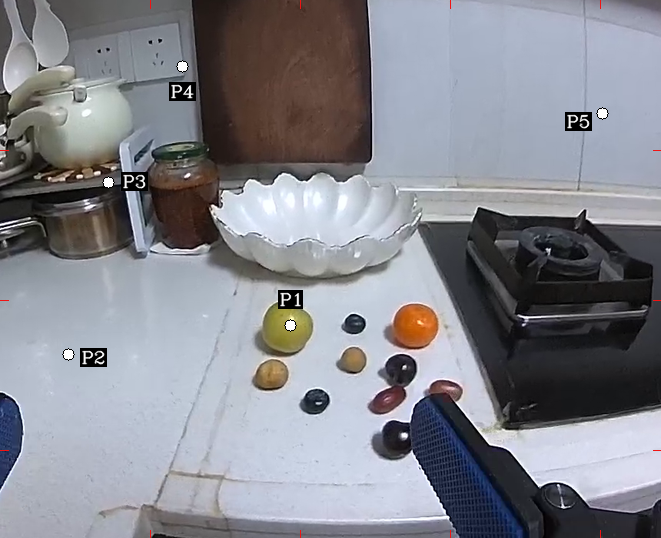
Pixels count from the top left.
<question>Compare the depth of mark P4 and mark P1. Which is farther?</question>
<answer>mark P4</answer>
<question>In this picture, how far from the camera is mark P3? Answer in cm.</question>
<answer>56.8 centimetres</answer>
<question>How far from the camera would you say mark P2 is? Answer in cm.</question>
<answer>42.3 centimetres</answer>
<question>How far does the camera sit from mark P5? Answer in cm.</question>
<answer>72.6 centimetres</answer>
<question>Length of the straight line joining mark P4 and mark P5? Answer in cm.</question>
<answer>73.9 centimetres</answer>
